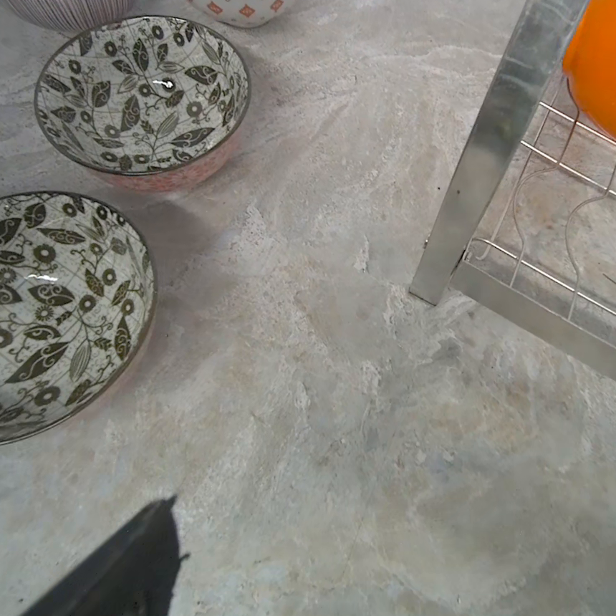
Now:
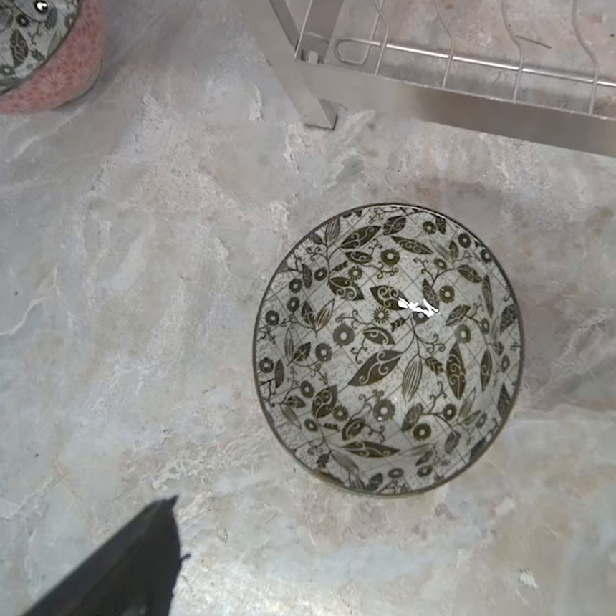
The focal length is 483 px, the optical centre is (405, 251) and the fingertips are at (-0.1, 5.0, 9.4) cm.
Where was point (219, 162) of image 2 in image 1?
[316, 301]
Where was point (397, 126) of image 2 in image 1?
[495, 322]
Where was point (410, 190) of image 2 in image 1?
[501, 390]
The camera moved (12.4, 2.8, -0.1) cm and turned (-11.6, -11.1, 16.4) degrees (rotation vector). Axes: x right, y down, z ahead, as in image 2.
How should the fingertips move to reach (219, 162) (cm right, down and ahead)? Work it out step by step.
Match in image 1: (316, 301)
Lens distortion: small
With the camera's turn undone = (316, 301) rotated by (11.6, 11.1, -16.4) degrees = (413, 213)
Parallax in x = 413 - 219 = 194 px
Pixels from centre = 413 - 405 = 8 px
Depth = (focal length · move right - pixels from centre · move ahead) / parallax = (483 · 12.4 - 8 · (-0.1)) / 194 = (5989.2 - (-0.8)) / 194 = 5990 / 194 = 30.9 cm
Right of the camera ≈ -11.9 cm
Down from the camera ≈ -5.3 cm
From the fingertips = (right, down, depth) - fingertips = (-11.9, -5.3, 30.9) - (-0.1, 5.0, 9.4) = (-11.8, -10.3, 21.5) cm
Between the fingers? no
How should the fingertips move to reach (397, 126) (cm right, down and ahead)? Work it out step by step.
Match in image 1: (495, 322)
Lens distortion: small
With the camera's turn undone = (495, 322) rotated by (11.6, 11.1, -16.4) degrees = (599, 182)
Parallax in x = 599 - 397 = 202 px
Pixels from centre = 599 - 405 = 194 px
Depth = (focal length · move right - pixels from centre · move ahead) / parallax = (483 · 12.4 - 194 · (-0.1)) / 202 = (5989.2 - (-19.4)) / 202 = 6008.6 / 202 = 29.7 cm
Right of the camera ≈ -0.5 cm
Down from the camera ≈ -7.3 cm
From the fingertips = (right, down, depth) - fingertips = (-0.5, -7.3, 29.7) - (-0.1, 5.0, 9.4) = (-0.4, -12.3, 20.3) cm
Between the fingers? no
